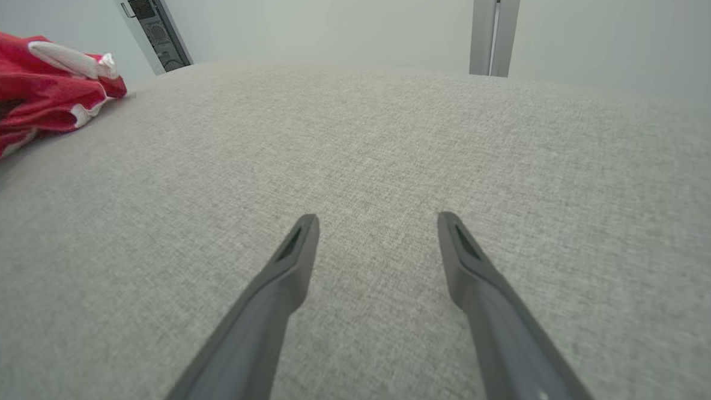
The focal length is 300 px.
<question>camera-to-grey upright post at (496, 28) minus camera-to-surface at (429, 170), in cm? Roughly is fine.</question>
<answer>35 cm</answer>
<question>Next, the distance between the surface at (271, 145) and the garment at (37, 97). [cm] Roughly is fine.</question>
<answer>28 cm</answer>
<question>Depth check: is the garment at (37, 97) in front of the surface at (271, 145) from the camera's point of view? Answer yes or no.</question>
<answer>no</answer>
